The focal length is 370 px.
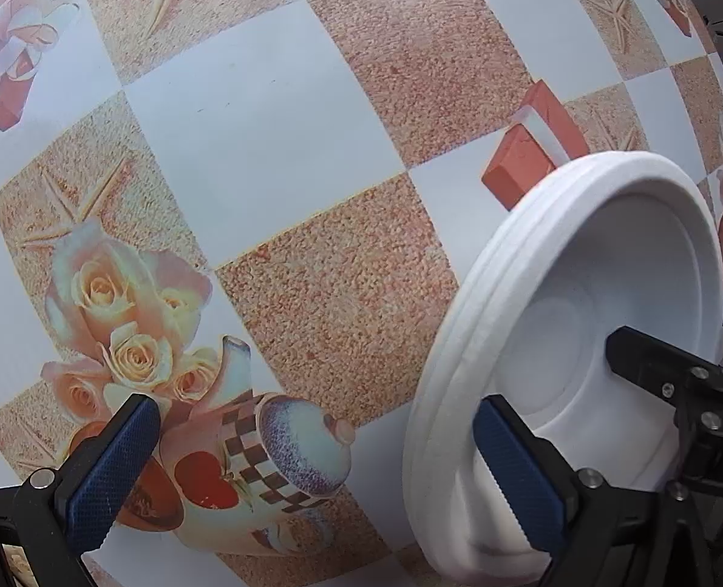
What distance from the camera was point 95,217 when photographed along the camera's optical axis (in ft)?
0.315

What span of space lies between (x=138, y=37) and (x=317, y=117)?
0.233ft

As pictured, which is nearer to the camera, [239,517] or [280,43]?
[280,43]

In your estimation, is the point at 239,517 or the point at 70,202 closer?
the point at 70,202

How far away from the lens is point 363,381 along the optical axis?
12.6cm

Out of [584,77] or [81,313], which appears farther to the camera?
[584,77]

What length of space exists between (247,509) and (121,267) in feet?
0.341

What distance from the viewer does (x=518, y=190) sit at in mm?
125

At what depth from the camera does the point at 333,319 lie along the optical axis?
12.0 centimetres

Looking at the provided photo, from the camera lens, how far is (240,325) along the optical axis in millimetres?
113

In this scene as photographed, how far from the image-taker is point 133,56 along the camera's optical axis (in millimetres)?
89

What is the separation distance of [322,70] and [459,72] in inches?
1.96

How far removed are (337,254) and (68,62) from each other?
0.122 m

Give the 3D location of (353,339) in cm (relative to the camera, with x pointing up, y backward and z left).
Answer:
(-1.5, -12.3, 0.3)

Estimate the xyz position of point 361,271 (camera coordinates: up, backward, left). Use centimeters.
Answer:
(0.7, -11.9, 0.0)

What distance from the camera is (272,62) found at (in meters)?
0.101

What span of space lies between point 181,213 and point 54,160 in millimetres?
54

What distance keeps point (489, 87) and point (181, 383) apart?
152 mm

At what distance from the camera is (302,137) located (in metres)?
0.107

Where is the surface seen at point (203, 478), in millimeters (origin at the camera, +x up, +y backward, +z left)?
(-71, -119, 58)

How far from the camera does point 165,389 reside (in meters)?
0.111
